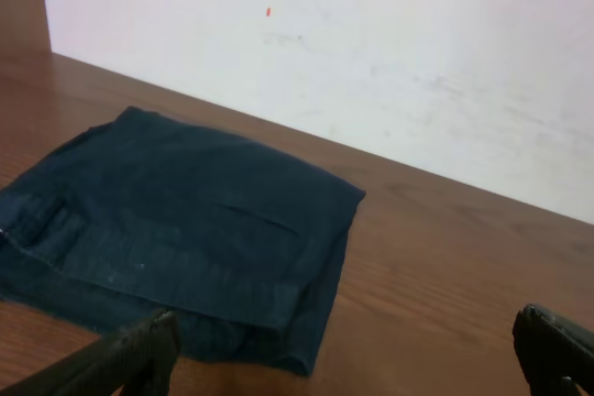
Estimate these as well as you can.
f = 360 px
Prompt: How far does the hand have to reach forward to get level with the black garment located at (165, 215)?
Response: Estimated 17.6 centimeters.

Prompt: Left/right offset of the black garment located at (165, 215) with respect to the end effector?
Response: Probably 14.3 centimeters left.

